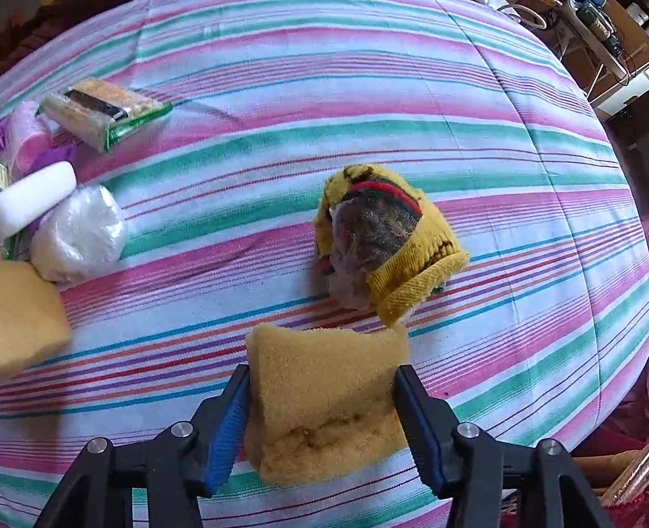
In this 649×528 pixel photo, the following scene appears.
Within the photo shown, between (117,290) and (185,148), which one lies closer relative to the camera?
(117,290)

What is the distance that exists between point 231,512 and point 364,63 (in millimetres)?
341

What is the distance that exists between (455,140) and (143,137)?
0.232m

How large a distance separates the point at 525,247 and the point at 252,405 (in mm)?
217

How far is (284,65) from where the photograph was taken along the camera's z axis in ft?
0.668

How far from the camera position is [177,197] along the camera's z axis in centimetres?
16.9

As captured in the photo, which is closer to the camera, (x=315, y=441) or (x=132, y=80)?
(x=315, y=441)

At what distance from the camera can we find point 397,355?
11.2 centimetres

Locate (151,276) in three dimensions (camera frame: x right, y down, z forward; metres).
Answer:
(-0.101, 0.006, 0.156)

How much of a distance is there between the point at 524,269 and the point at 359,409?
173 mm

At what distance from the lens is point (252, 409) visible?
10.1 cm

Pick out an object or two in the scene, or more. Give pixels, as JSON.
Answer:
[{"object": "yellow knit hat", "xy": [390, 242]}]

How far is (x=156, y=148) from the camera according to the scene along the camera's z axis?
0.174m

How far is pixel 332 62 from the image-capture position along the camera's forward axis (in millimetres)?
210

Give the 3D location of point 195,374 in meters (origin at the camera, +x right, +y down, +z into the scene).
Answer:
(-0.071, 0.060, 0.148)

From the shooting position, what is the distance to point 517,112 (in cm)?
23.2

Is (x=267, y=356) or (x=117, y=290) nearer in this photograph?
(x=267, y=356)

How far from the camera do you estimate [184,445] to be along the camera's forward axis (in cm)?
6.3
